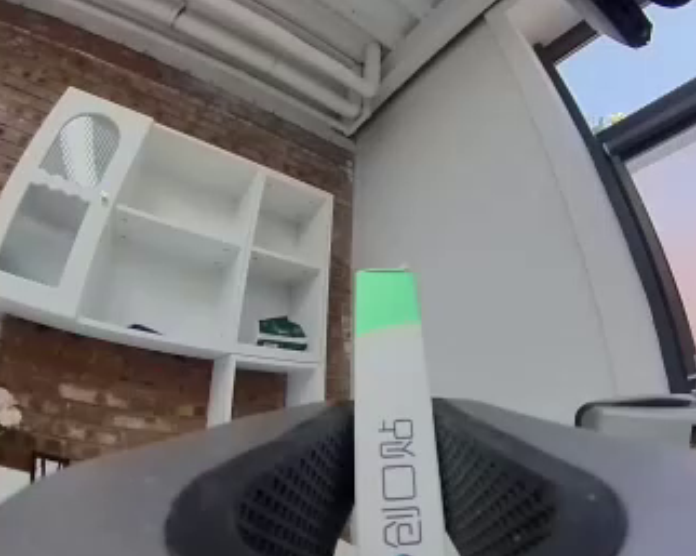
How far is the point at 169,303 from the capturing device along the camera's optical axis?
1.119m

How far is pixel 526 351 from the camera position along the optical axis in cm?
84.3

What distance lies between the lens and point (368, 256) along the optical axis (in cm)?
162.4

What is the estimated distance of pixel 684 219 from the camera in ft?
2.447

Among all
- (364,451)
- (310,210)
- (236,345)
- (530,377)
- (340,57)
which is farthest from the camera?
(340,57)

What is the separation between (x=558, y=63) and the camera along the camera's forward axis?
1.216 meters

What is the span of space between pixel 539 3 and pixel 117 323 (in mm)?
2234

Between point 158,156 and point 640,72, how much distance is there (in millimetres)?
2017

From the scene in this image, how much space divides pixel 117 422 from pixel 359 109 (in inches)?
72.13

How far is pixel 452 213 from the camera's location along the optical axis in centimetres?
120.8

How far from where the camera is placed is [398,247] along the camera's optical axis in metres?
1.444

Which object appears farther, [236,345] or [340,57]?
[340,57]

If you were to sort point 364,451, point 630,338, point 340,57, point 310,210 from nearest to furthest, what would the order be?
point 364,451 → point 630,338 → point 310,210 → point 340,57

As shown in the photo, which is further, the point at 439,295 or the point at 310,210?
the point at 310,210

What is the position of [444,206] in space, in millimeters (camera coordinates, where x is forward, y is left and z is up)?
(1261, -389, 287)

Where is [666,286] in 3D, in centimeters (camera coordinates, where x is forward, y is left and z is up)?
(72.2, -95.0, -6.0)

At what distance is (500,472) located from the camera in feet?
0.233

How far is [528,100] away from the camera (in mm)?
984

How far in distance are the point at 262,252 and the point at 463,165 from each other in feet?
2.792

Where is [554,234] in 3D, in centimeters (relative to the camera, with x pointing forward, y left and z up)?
(83.7, -60.3, 11.5)

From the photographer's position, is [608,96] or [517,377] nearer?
[517,377]

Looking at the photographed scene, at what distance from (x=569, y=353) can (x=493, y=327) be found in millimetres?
252

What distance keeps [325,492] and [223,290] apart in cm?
112.3
